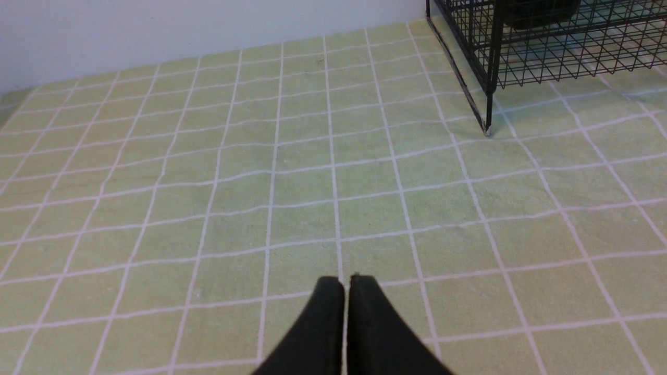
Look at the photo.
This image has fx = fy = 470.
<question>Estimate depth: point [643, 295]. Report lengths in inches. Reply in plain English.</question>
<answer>Point [643, 295] is at a depth of 10 inches.</answer>
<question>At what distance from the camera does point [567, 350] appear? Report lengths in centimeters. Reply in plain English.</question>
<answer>Relative to the camera, point [567, 350] sits at a depth of 24 centimeters.</answer>
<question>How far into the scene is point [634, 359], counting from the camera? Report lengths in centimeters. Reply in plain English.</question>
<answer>The distance from the camera to point [634, 359] is 23 centimeters.</answer>
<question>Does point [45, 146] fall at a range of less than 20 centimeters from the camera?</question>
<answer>no</answer>
